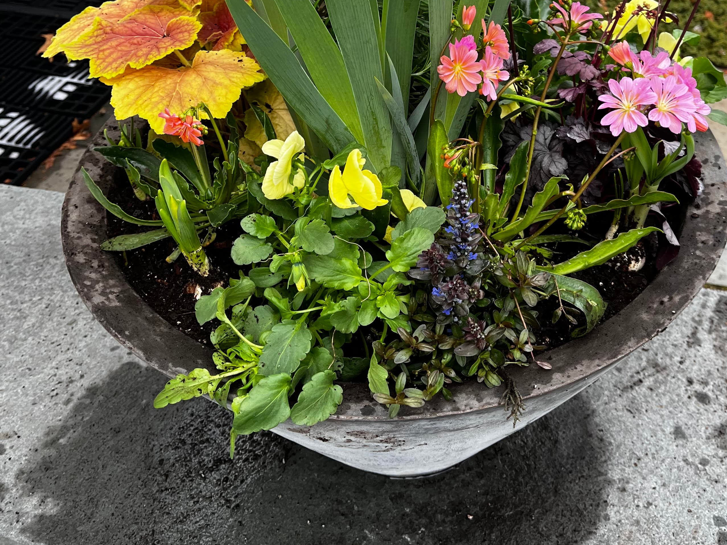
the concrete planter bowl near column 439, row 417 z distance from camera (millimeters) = 656
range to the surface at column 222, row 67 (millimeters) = 755
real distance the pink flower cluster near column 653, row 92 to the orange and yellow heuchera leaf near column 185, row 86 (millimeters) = 308
